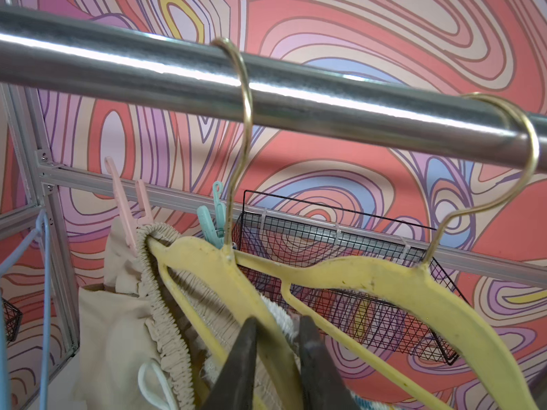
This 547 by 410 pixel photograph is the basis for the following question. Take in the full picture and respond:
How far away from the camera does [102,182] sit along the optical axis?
48.0 centimetres

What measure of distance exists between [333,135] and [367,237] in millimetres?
413

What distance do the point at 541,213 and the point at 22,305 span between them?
1077mm

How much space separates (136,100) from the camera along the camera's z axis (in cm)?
7.8

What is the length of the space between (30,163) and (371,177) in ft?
2.20

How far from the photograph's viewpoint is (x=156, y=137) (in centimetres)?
45.8

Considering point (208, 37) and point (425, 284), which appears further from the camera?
point (208, 37)

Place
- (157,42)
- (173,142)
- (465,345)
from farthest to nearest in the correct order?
(173,142)
(465,345)
(157,42)

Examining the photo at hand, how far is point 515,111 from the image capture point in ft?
0.28

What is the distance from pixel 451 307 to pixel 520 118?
81mm

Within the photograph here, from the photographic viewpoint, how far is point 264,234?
0.51 meters

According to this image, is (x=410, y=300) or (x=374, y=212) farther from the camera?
(x=374, y=212)

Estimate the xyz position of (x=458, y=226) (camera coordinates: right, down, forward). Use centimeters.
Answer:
(37.2, 4.1, 45.5)

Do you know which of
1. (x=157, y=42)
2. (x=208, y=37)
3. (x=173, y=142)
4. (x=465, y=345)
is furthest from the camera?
(x=173, y=142)

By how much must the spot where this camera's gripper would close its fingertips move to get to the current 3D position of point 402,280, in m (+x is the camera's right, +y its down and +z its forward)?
(0.067, -0.012, 0.025)

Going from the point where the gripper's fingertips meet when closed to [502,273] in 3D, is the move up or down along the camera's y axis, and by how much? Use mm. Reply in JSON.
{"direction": "down", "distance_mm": 79}

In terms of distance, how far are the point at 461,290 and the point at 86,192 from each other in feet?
2.79

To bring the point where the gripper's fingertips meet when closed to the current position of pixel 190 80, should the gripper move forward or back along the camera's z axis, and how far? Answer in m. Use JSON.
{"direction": "back", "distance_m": 0.022}

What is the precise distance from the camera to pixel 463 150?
0.09 m

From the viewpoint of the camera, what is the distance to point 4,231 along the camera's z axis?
43.6cm

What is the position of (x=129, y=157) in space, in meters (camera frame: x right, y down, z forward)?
(-0.297, -0.093, 0.477)

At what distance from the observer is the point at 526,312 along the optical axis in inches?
19.51

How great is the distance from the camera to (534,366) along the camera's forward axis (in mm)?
538

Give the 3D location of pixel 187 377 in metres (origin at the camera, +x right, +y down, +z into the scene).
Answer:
(-0.058, 0.109, 0.157)

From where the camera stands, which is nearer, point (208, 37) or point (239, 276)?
point (239, 276)

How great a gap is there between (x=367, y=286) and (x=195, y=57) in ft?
0.44

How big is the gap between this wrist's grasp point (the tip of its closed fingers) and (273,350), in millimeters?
12
